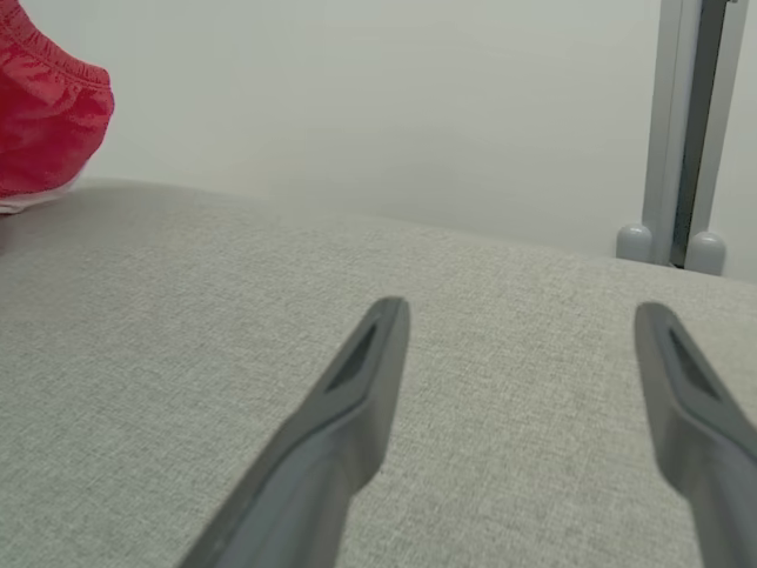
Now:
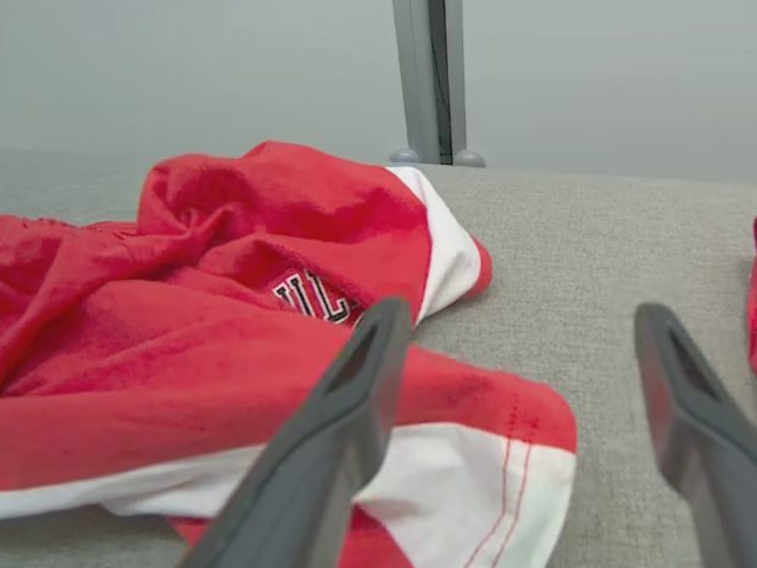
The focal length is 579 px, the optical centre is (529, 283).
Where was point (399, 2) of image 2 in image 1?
[662, 69]
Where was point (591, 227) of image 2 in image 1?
out of view
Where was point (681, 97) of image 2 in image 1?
out of view
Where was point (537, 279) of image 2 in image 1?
out of view
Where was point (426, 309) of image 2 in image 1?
out of view
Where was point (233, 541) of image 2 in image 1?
on the gripper
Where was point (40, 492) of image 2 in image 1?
out of view
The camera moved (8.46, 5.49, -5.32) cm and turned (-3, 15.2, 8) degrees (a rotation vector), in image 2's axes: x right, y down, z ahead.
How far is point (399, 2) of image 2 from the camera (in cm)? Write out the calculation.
Match in image 1: (662, 69)
Lens distortion: small
Corrected for the turn = (662, 69) rotated by (3, -15.2, -8) degrees = (475, 32)
Shift in x = 475 - 399 = 76 px
Pixels from centre = 475 - 529 = -54 px
Depth = (focal length · move right - pixels from centre · move ahead) / shift = (579 · 8.46 - (-54) · (-5.32)) / 76 = (4898.34 - 287.28) / 76 = 4611.06 / 76 = 60.7 cm
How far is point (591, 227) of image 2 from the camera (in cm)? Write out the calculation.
Match in image 1: out of view, so can't triangulate
Estimated depth ≈ 31.5 cm
